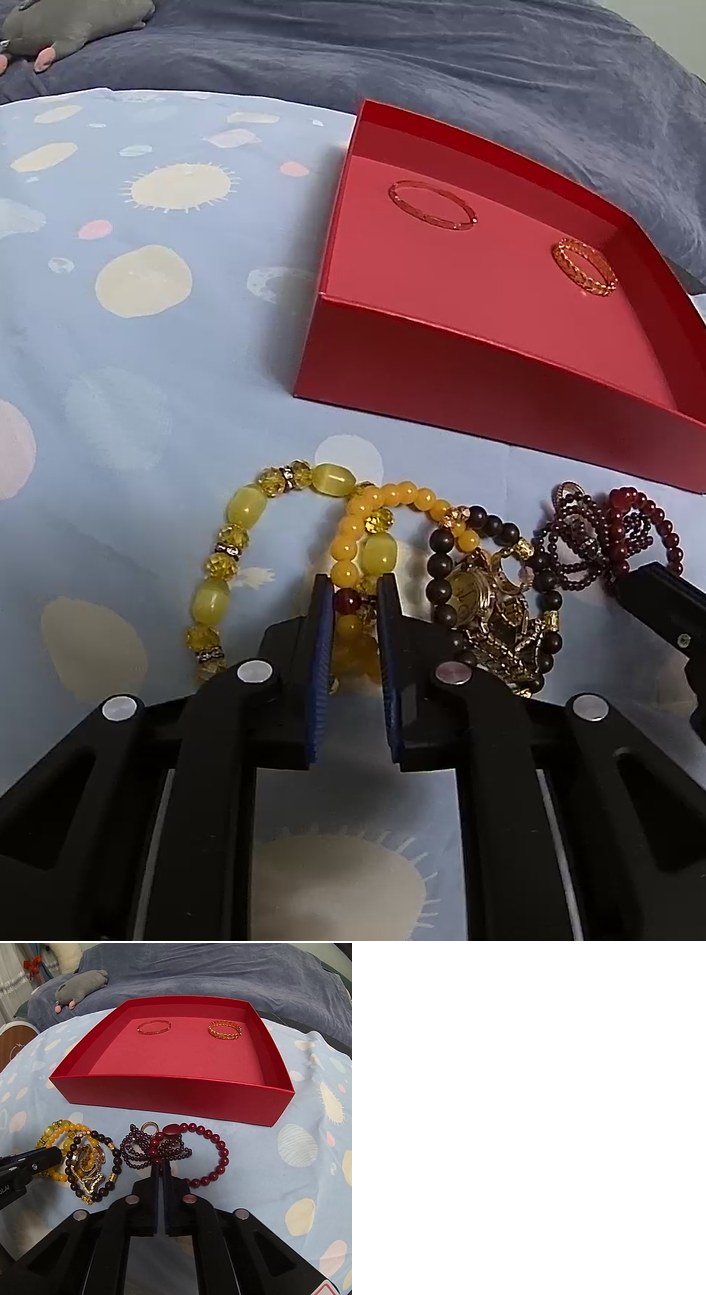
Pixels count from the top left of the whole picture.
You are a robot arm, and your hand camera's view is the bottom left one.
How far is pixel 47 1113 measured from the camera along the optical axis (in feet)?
0.60

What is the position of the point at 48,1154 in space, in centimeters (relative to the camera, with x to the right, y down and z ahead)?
(-11.4, 3.1, 11.7)

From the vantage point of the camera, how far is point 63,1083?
0.15m

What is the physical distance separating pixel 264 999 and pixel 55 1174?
0.97 m

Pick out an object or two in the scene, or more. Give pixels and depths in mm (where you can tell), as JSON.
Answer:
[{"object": "sheet", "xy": [282, 1187], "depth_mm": 114}, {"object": "red box", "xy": [177, 1095], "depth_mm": 138}, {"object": "red bead bracelet", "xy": [210, 1154]}]

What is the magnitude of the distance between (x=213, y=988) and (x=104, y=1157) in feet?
2.82

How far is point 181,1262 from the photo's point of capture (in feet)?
0.30

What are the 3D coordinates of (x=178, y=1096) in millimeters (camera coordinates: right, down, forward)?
(2, -19, 139)

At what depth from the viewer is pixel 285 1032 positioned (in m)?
0.26

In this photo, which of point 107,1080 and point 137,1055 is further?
point 137,1055

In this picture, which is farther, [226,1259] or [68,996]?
[68,996]

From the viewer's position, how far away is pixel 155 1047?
0.23 m

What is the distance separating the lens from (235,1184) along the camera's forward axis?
12.2cm

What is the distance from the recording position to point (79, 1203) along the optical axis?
0.12 m

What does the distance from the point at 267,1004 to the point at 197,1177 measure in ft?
2.89

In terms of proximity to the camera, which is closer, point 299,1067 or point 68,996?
point 299,1067

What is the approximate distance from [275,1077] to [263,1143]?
0.07 m

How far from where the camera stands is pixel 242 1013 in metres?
0.26
